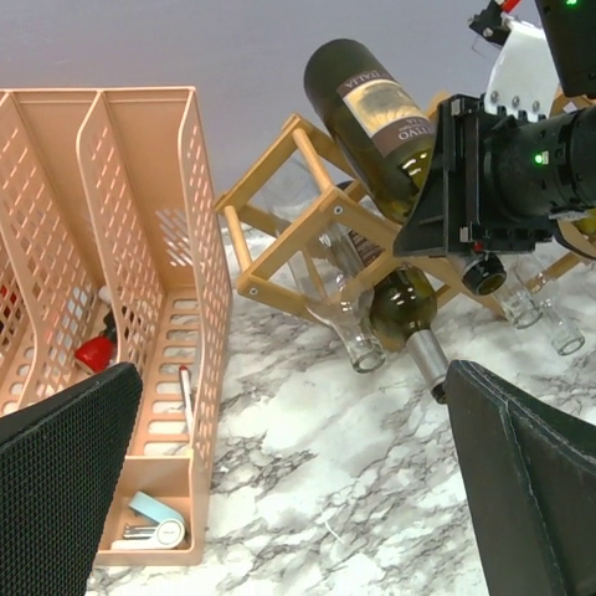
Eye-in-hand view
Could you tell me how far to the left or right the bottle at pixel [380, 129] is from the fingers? 6cm right
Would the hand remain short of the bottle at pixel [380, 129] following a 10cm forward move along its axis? Yes
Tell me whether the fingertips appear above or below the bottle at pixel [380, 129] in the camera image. Below
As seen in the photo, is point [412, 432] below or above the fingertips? Below
